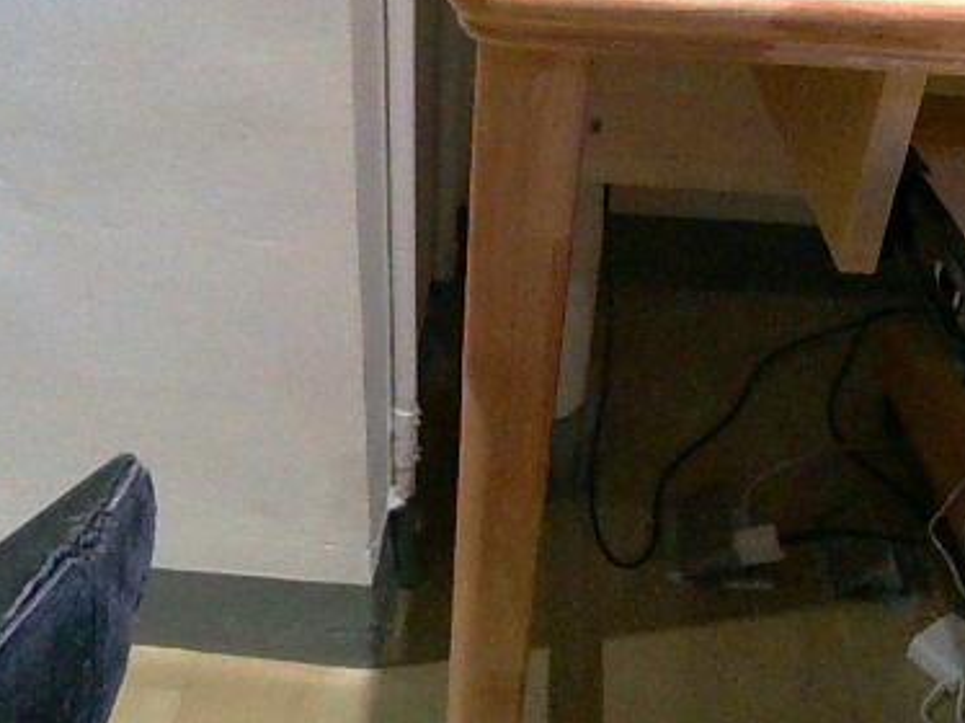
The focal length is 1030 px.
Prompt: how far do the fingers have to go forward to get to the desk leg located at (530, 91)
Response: Roughly 26.0 centimetres.

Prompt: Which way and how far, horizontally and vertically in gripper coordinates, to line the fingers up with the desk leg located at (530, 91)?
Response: Right: 1.3 centimetres; down: 4.9 centimetres.

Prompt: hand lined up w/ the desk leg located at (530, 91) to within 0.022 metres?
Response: No.

